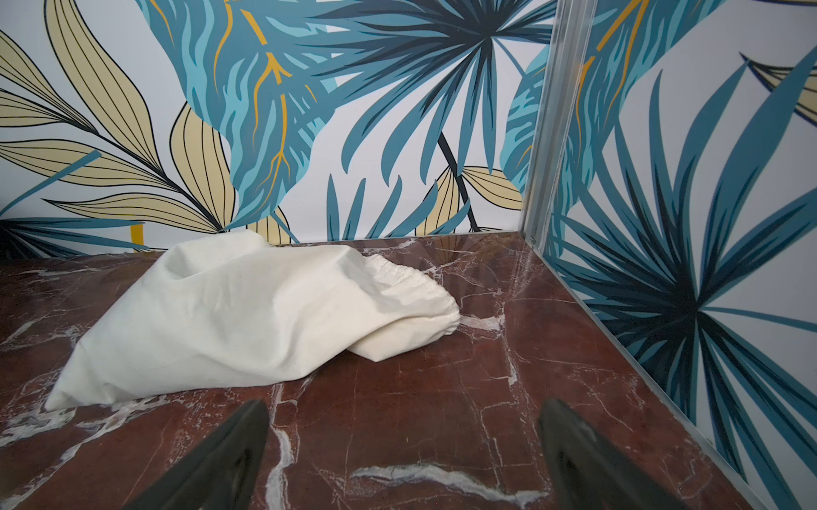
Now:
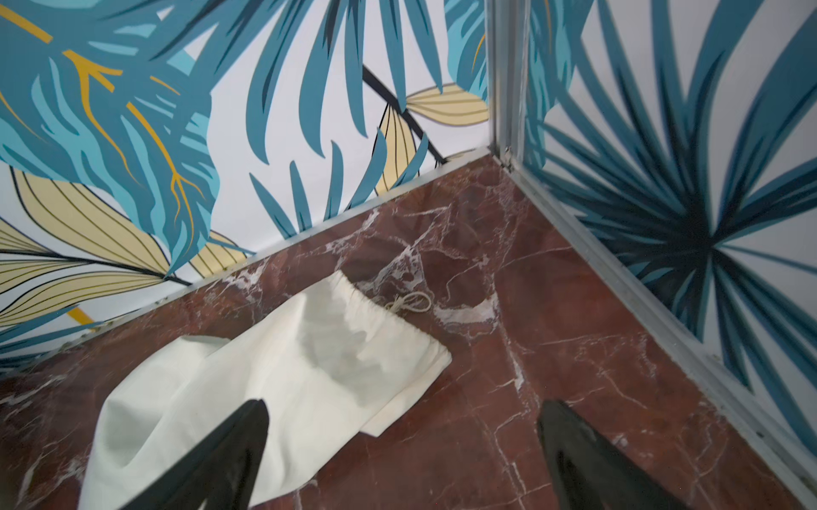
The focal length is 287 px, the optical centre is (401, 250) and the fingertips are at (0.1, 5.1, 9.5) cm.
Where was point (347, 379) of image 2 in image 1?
[371, 294]
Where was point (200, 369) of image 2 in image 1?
[256, 250]
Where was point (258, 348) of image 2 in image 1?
[303, 261]
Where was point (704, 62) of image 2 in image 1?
[684, 164]
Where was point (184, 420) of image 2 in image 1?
[231, 275]
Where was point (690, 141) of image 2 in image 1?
[677, 220]
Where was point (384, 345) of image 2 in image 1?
[406, 289]
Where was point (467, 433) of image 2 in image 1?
[454, 404]
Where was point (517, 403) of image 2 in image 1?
[508, 395]
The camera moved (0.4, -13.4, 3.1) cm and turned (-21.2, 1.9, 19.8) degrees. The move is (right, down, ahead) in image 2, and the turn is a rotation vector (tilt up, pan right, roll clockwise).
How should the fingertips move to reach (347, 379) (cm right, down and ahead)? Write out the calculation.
Same point in image 1: (371, 294)
Lens distortion: small
Corrected for the turn = (371, 294) rotated by (21.2, -1.9, -19.8) degrees = (360, 198)
Shift in y = 198 − 379 = -181 px
Pixels from centre = 198 − 250 = -52 px
Depth = (focal length × move down − pixels from centre × move ahead) ÷ shift = (287 × (-13.4) − (-52) × 3.1) ÷ (-181) = (-3845.8 − (-161.2)) ÷ (-181) = -3684.6 ÷ (-181) = 20.4 cm
Right of the camera ≈ -3.8 cm
Down from the camera ≈ 8.5 cm
Offset = (right, down, depth) − fingertips = (-3.8, 8.5, 20.4) − (0.1, 5.1, 9.5) = (-3.9, 3.4, 10.9) cm
Would the fingertips close on that exact spot? no
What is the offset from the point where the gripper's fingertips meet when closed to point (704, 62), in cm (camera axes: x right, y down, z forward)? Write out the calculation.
Same point in image 1: (684, 164)
Lens distortion: small
Corrected for the turn = (684, 164) rotated by (21.2, -1.9, -19.8) degrees = (667, -91)
Shift in y = -91 − 62 = -153 px
Pixels from centre = -91 − 250 = -341 px
Depth = (focal length × move down − pixels from centre × move ahead) ÷ shift = (287 × (-13.4) − (-341) × 3.1) ÷ (-153) = (-3845.8 − (-1057.1)) ÷ (-153) = -2788.7 ÷ (-153) = 18.2 cm
Right of the camera ≈ 19.3 cm
Down from the camera ≈ -11.1 cm
Offset = (right, down, depth) − fingertips = (19.3, -11.1, 18.2) − (0.1, 5.1, 9.5) = (19.2, -16.2, 8.7) cm
Would the fingertips close on that exact spot? no
